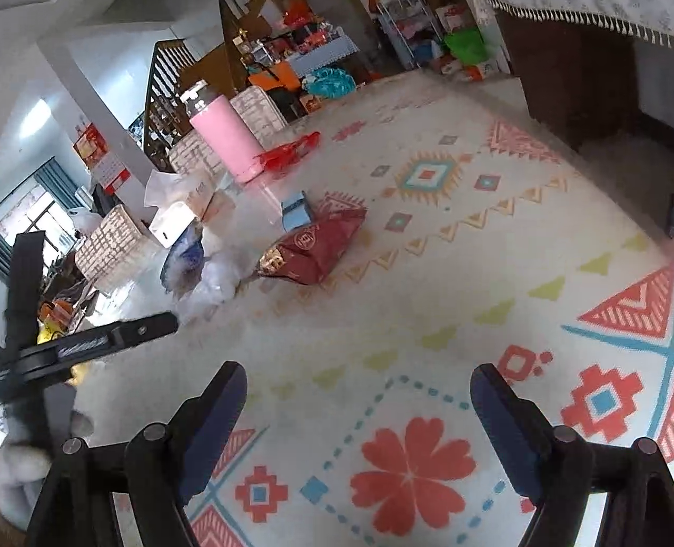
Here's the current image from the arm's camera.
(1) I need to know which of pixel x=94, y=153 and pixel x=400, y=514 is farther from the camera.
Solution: Pixel x=94, y=153.
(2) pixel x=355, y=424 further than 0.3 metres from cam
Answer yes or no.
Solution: No.
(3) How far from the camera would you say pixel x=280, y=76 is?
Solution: Approximately 2.37 metres.
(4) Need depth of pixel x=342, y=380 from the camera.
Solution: Approximately 0.17 metres.
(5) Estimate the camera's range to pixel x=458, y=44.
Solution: Approximately 2.15 metres.
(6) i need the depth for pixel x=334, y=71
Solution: Approximately 2.14 metres.
